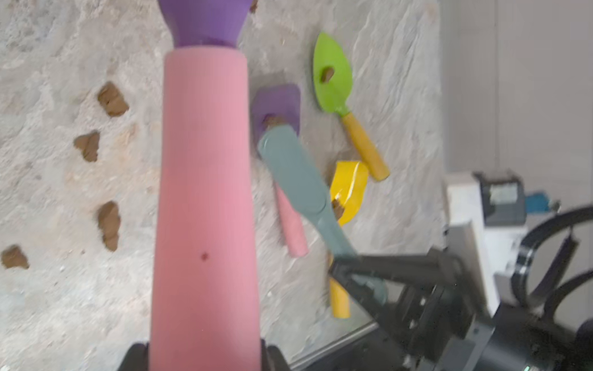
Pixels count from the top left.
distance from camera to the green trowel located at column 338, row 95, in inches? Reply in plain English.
The green trowel located at column 338, row 95 is at a depth of 21.4 in.

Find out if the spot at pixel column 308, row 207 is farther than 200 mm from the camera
Yes.

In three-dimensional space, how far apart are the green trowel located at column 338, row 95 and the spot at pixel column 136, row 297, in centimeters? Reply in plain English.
Measured in 3D, the distance from the green trowel located at column 338, row 95 to the spot at pixel column 136, row 297 is 35.2 cm.

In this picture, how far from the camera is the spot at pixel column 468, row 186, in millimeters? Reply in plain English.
Seen from the camera, the spot at pixel column 468, row 186 lies at a depth of 321 mm.

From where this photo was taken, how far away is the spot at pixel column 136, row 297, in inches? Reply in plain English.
From where the picture was taken, the spot at pixel column 136, row 297 is about 15.3 in away.

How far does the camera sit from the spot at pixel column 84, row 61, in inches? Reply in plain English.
The spot at pixel column 84, row 61 is at a depth of 12.5 in.

